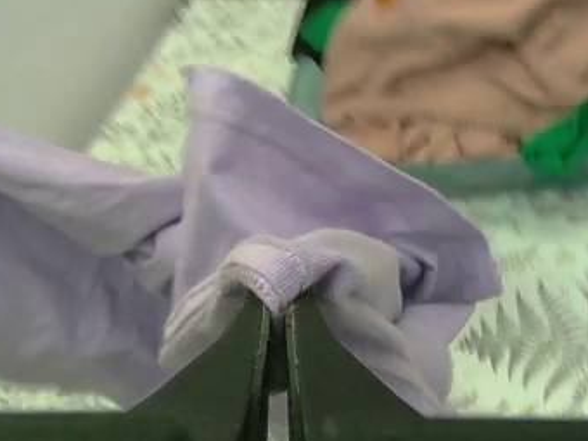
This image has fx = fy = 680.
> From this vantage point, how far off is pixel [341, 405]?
Roughly 8.2cm.
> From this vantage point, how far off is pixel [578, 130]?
Roughly 51.4cm.
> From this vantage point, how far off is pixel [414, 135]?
Roughly 64.7cm.
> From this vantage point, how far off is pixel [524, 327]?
Roughly 55.3cm.
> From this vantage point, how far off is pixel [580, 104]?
Roughly 51.6cm.
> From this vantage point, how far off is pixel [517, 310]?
Roughly 56.3cm.
